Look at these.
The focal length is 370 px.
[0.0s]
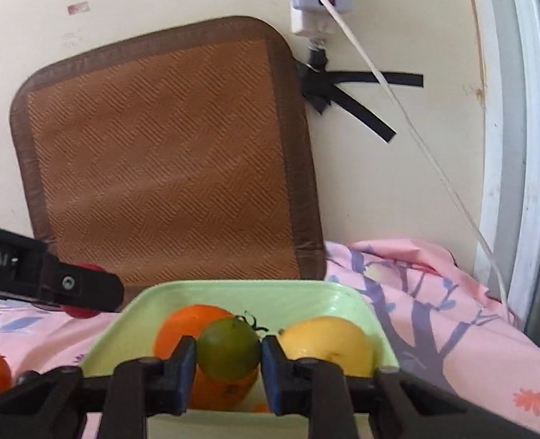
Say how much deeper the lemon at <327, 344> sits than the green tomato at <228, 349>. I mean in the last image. ~6.0 cm.
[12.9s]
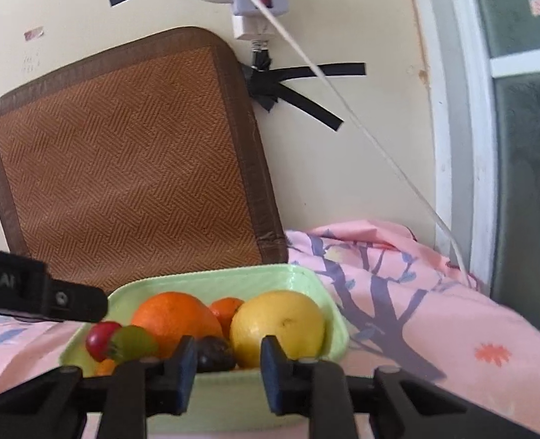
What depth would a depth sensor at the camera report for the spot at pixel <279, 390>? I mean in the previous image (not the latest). ~9.2 cm.
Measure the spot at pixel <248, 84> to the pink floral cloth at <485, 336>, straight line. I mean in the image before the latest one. ~36.5 cm.
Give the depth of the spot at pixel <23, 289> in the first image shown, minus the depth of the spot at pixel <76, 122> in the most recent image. -33.9 cm.
